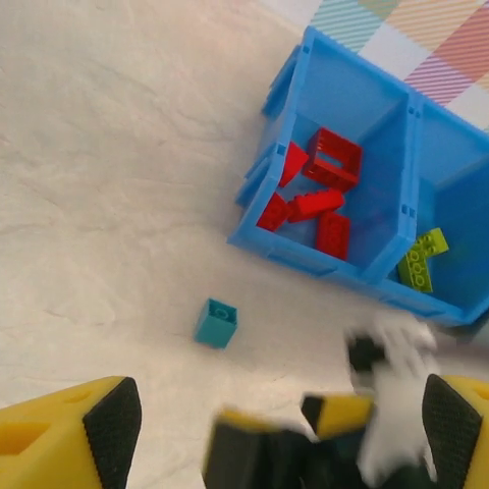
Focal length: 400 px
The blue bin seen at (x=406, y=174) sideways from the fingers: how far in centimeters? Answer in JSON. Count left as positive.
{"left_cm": -13.5}
